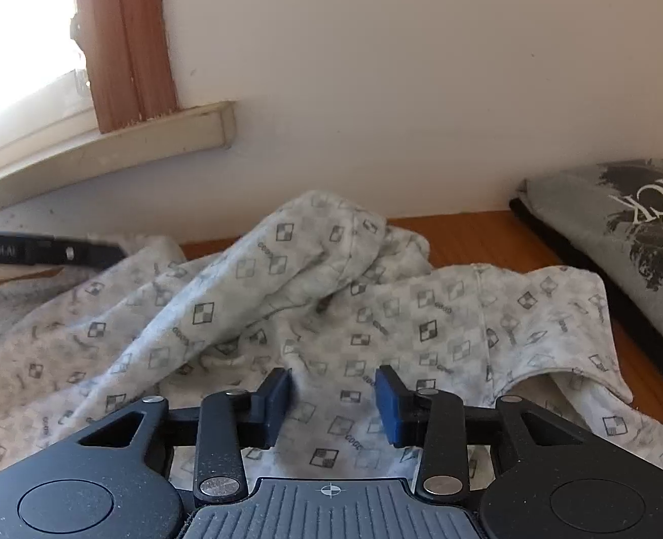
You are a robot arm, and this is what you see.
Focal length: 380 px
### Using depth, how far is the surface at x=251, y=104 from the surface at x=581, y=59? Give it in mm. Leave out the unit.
315

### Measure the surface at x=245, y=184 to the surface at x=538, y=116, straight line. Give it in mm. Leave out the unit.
271

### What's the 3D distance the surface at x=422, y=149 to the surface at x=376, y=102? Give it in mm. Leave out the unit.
56

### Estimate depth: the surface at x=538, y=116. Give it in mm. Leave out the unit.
291

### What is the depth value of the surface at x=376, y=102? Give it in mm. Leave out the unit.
266

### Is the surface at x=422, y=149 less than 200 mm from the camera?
No

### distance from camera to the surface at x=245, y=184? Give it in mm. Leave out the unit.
287

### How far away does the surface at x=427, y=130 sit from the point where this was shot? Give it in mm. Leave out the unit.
283

